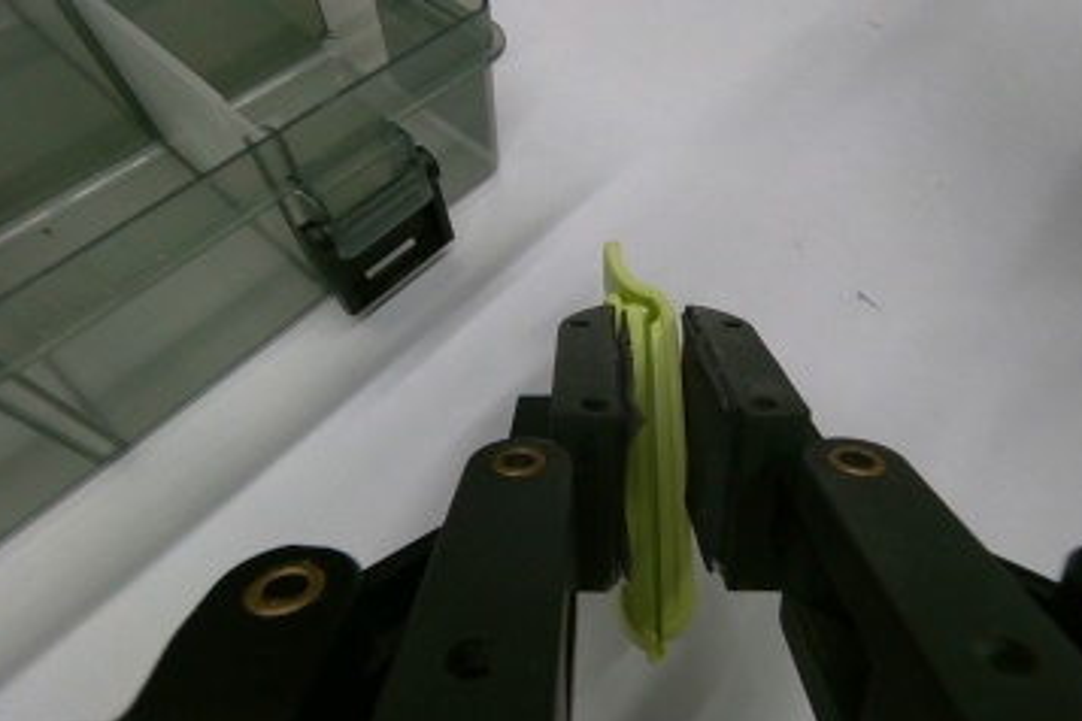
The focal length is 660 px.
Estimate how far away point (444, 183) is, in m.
0.140
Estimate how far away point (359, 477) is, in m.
0.117
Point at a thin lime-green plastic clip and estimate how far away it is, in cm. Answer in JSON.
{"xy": [650, 455], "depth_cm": 9.3}
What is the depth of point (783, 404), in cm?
7.8
